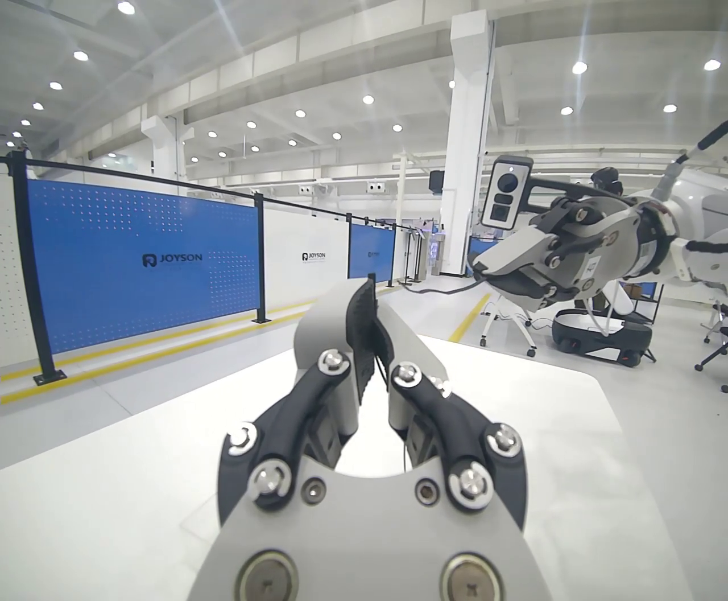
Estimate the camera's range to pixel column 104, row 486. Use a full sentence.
The scene depth at pixel column 104, row 486 is 0.237 m.

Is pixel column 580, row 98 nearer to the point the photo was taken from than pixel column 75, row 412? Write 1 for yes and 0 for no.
0

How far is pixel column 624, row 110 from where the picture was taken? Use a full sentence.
From where the picture was taken, pixel column 624, row 110 is about 4.076 m away.

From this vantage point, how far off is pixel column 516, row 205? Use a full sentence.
Pixel column 516, row 205 sits 0.252 m from the camera.

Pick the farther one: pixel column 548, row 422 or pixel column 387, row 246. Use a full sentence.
Given pixel column 548, row 422 and pixel column 387, row 246, the farther one from the lens is pixel column 387, row 246.

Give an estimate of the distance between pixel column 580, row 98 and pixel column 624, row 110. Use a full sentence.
Between pixel column 580, row 98 and pixel column 624, row 110, the distance is 0.782 m.

